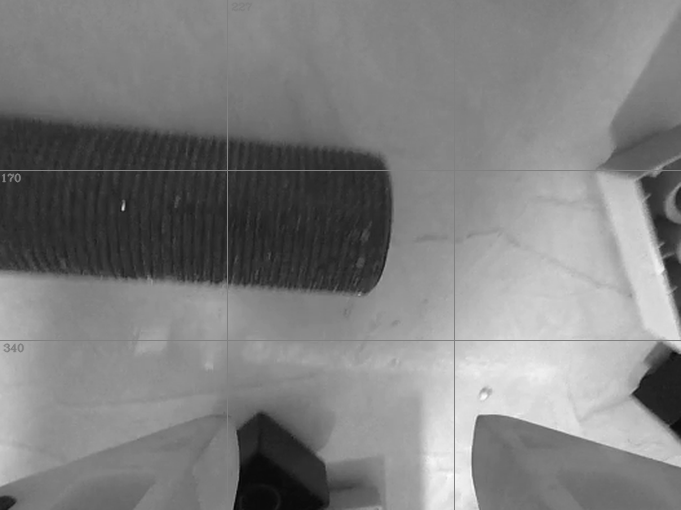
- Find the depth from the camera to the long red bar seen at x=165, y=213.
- 4.4in
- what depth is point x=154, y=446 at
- 3.1in
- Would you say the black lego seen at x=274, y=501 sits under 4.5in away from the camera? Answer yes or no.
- No
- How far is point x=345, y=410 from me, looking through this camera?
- 6.9in
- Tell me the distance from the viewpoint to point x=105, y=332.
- 6.2in
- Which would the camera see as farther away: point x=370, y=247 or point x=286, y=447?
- Point x=286, y=447
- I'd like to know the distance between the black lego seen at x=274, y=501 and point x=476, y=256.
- 4.0in
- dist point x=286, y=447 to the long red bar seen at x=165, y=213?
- 3.6in
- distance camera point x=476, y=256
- 6.5in
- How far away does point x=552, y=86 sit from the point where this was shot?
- 5.9in
